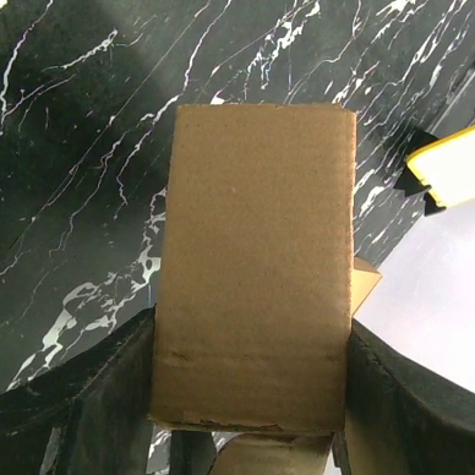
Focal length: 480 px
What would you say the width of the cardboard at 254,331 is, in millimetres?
51
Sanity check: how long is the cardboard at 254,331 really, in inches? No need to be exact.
4
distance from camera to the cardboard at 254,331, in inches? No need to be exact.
5
